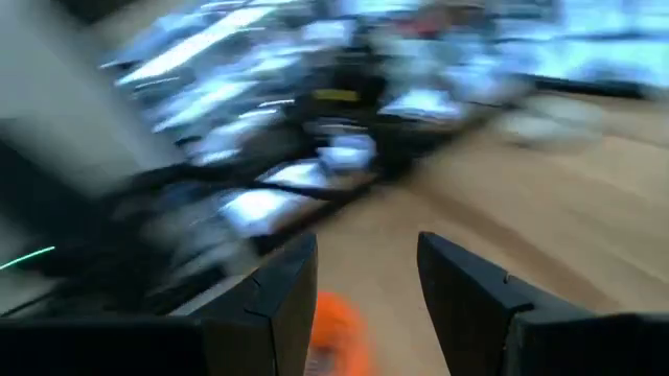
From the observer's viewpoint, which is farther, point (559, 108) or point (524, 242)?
point (559, 108)

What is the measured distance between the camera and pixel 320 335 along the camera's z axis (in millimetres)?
380

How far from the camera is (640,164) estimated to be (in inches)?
17.53

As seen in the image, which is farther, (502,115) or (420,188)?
(502,115)

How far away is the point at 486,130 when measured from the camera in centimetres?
73.0

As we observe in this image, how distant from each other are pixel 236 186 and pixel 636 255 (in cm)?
63.2

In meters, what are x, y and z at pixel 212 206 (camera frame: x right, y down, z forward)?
(-0.262, 0.037, 0.693)

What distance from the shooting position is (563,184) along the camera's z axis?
1.592 feet

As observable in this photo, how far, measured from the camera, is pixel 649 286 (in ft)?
1.050

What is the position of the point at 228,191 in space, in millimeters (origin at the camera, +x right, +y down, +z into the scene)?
(-237, 7, 714)

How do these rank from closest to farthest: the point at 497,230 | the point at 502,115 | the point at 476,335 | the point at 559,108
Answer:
the point at 476,335 → the point at 497,230 → the point at 559,108 → the point at 502,115

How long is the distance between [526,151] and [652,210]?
0.763 ft

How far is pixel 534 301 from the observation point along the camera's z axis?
2.46 inches

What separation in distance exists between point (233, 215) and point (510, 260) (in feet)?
1.747

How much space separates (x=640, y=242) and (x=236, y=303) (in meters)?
0.452

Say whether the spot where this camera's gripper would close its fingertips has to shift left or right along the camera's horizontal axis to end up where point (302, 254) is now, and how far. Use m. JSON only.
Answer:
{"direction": "left", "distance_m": 0.020}

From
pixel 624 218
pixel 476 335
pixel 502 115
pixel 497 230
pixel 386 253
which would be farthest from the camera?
pixel 502 115

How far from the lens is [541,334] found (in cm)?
5.1

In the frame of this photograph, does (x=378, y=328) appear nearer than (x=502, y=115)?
Yes

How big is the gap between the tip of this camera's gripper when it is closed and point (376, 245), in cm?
48.3

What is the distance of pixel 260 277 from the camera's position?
0.074m

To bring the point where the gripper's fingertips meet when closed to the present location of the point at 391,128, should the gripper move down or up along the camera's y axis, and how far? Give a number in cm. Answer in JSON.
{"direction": "up", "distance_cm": 11.0}

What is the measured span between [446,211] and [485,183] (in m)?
0.086

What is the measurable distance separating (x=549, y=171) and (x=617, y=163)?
0.083 metres

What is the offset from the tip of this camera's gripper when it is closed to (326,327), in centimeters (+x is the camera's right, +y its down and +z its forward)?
(-2.6, 13.4, 26.2)

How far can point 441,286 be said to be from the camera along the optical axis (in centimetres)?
8.6

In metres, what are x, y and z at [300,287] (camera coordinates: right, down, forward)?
(-0.009, 0.023, 0.078)
